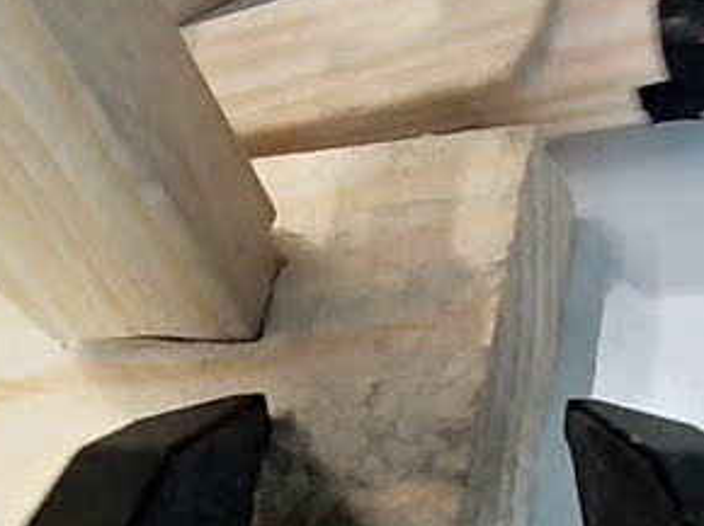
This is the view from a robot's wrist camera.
Q: Measure point [530, 282] to point [314, 229], straight line.
(1) 3 centimeters
(2) 2 centimeters
A: (1) 3 centimeters
Q: What's the depth of point [292, 146] in this frame?
(1) 31 centimeters
(2) 7 centimeters
(3) 4 centimeters
(4) 15 centimeters
A: (4) 15 centimeters
Q: how far is point [654, 124] from point [506, 117] in real life
(1) 14 centimeters
(2) 3 centimeters
(3) 7 centimeters
A: (2) 3 centimeters
Q: In terms of distance to the camera, which is greater: point [530, 282] or point [416, 66]?
(1) point [530, 282]
(2) point [416, 66]
A: (2) point [416, 66]
Q: Who is nearer to the camera, point [263, 515] or point [506, 117]?
(1) point [263, 515]
(2) point [506, 117]
A: (1) point [263, 515]
